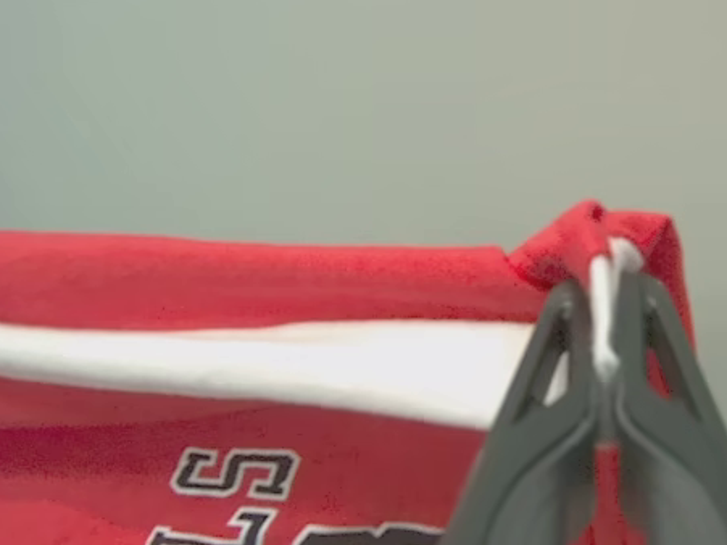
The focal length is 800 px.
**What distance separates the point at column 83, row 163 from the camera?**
89.7 centimeters.

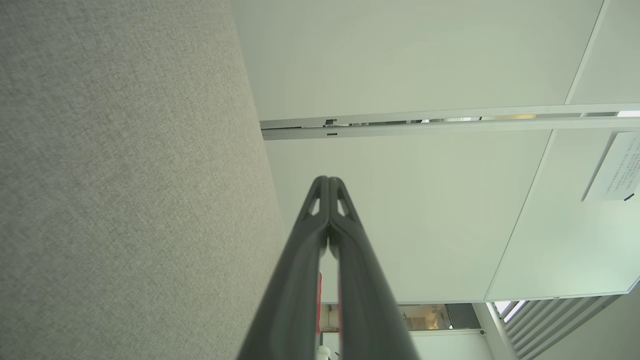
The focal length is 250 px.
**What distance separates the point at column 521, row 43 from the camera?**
66.6 centimeters.

